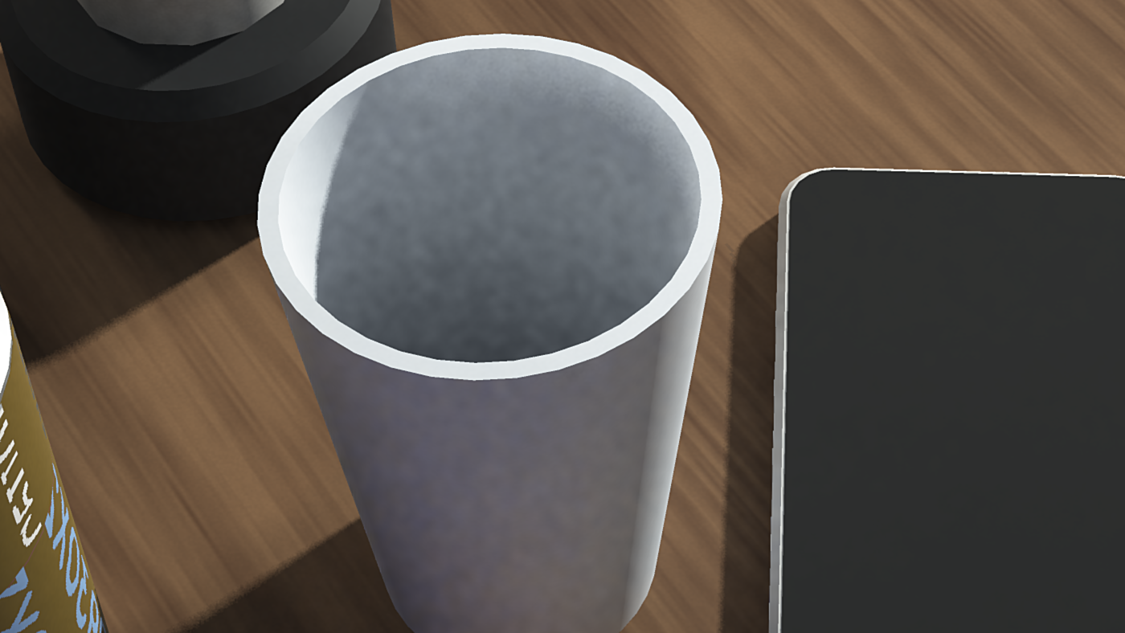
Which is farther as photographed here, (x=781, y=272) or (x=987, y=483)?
(x=781, y=272)

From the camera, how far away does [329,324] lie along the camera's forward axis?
1.187ft

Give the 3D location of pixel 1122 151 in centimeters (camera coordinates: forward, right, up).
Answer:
(50.1, 10.8, 3.2)

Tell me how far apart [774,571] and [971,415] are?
1.86 inches

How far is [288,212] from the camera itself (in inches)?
15.03

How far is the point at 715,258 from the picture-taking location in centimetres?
48.7

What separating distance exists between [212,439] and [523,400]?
119mm

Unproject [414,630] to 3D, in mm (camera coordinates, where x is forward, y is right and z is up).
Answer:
(436, -25, -53)

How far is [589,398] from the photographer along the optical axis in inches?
14.37

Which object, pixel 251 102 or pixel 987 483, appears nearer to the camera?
pixel 987 483

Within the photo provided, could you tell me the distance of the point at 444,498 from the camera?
385 mm

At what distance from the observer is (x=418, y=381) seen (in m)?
0.36

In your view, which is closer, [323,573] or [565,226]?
[565,226]

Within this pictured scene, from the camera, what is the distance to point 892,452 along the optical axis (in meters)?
0.45

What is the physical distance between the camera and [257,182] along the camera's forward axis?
487 millimetres

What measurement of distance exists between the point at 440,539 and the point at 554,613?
29 millimetres

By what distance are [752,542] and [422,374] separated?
109mm
